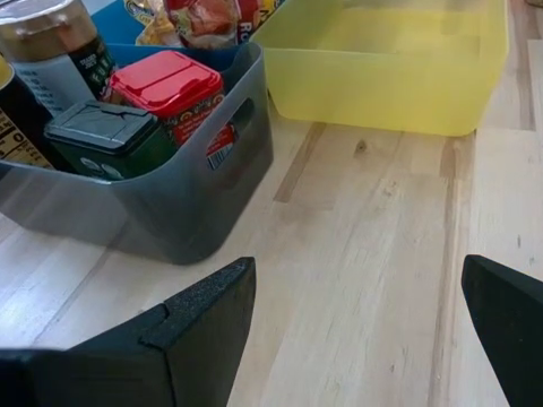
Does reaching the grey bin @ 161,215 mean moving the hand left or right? left
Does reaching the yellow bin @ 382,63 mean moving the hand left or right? right
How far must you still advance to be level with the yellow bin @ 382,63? 16.8 cm
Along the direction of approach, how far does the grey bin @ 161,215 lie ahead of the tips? 7.7 cm
